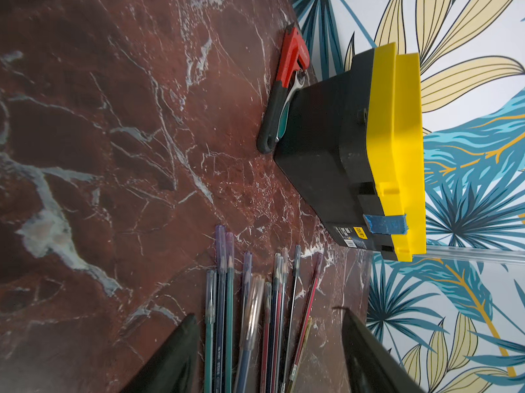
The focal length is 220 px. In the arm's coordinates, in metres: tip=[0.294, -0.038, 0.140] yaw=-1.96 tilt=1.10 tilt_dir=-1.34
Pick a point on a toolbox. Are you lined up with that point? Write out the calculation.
Toolbox: pixel (350, 146)
Going straight down, the gripper lands at: (126, 277)
Error right in the picture ≈ 0.160 m
Error up in the picture ≈ 0.110 m
Picture right, in the arm's axes = (cos(yaw), sin(yaw)) = (cos(-1.96), sin(-1.96)) = (-0.379, -0.925)
Picture up, in the arm's axes = (-sin(yaw), cos(yaw)) = (0.925, -0.379)
Move = error right × picture right + error up × picture up = 0.160 × (-0.379, -0.925) + 0.110 × (0.925, -0.379) = (0.041, -0.190) m
Goal = tip + move = (0.294, -0.038) + (0.041, -0.190) = (0.335, -0.228) m
Length of the move = √(0.041² + (-0.190)²) = 0.194 m
Lined up (within 0.02 m)? 0.194 ≥ 0.02, so no
